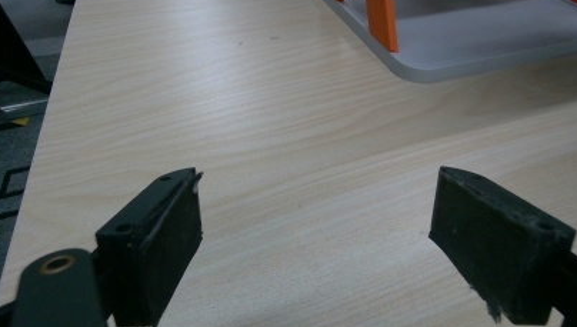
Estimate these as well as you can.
If I'm looking through this camera, how far away is the spot at pixel (223, 224)?
Answer:
6.4 inches
From the camera, how far is the spot at pixel (422, 214)?
Answer:
6.6 inches
Give me the direct distance from the spot at pixel (172, 257) to the spot at pixel (223, 224).
Answer:
3.2 inches
Assess if the spot at pixel (172, 257) is at a larger distance from the camera than the spot at pixel (306, 13). Answer yes or no.
Answer:
No
please estimate depth for the spot at pixel (156, 219)
Answer:
2.9 inches
i need the depth for the spot at pixel (286, 94)
Answer:
9.4 inches
Please tell me the depth of the spot at pixel (177, 89) as seen from the camera.
Answer:
9.5 inches
how far the spot at pixel (156, 219) from the spot at pixel (422, 214)
Answer:
5.5 inches
